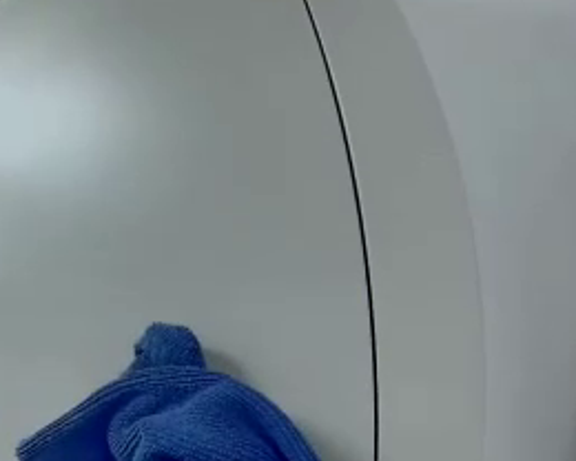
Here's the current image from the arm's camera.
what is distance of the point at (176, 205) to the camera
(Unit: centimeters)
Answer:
Depth: 11.4 centimetres.
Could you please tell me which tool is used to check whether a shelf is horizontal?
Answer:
A spirit level
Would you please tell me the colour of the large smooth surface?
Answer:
Pale grey
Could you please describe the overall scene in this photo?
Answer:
A crumpled blue cloth with a ribbed texture lies at the bottom left on a smooth, pale grey surface. A thin, dark curved line runs down the surface to the right of the cloth, with a paler curved edge beyond it. A soft patch of light shows on the left side.
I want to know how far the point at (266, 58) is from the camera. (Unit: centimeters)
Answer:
It's 12.2 centimetres away.
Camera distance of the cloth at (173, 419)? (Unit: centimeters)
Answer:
The depth is 8.3 centimetres.
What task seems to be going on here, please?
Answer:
Possibly wiping a smooth surface
